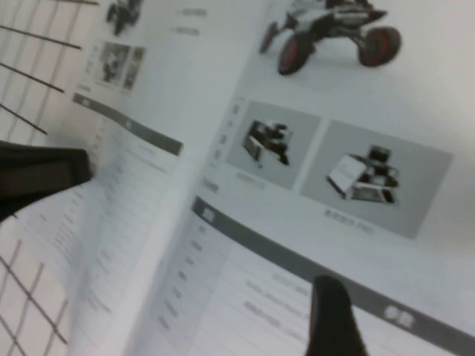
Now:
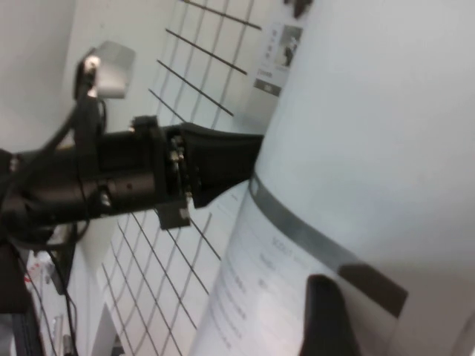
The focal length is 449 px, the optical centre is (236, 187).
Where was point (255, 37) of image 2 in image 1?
[75, 55]
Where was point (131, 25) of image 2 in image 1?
out of view
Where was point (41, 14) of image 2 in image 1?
out of view
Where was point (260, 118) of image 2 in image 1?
[79, 133]
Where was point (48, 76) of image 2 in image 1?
out of view
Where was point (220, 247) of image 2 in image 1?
[29, 279]
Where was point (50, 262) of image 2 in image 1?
out of view
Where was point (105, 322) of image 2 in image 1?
out of view
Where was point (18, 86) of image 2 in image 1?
out of view
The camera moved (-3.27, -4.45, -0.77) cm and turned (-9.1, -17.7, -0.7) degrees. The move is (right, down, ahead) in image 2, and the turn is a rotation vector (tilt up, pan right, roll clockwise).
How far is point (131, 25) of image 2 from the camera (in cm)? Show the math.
In image 1: out of view, so can't triangulate
Depth ≈ 69.1 cm
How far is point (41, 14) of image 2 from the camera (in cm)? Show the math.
In image 1: out of view, so can't triangulate
Depth ≈ 115.5 cm
